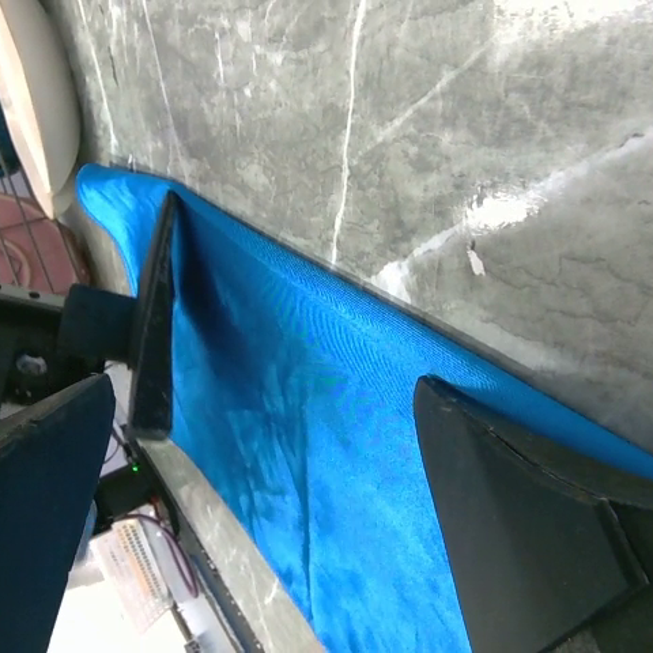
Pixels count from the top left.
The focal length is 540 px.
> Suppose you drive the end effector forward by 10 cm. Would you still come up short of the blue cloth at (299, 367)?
no
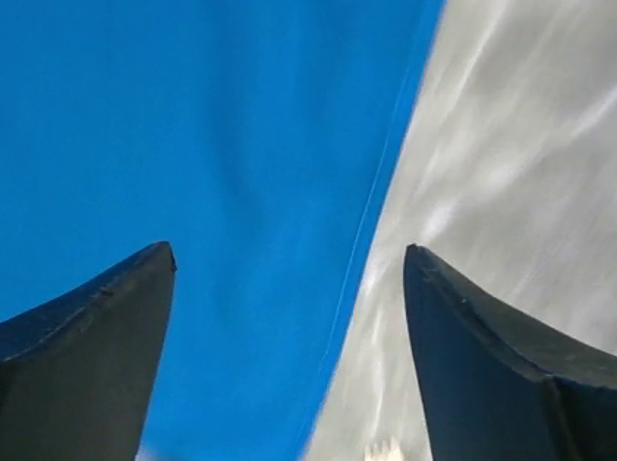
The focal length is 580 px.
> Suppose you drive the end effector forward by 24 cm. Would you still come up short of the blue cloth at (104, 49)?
no
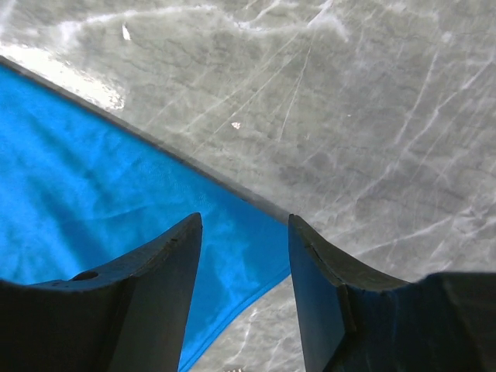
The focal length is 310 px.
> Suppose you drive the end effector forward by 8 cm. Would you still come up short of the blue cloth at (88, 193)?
no
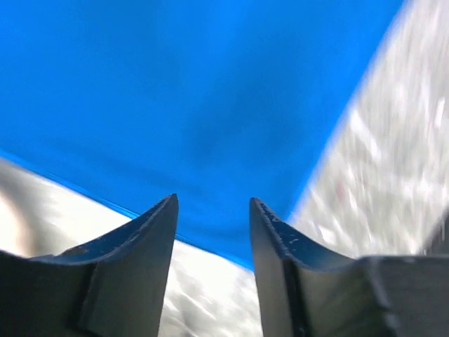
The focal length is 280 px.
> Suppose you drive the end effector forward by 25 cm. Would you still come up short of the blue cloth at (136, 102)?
no
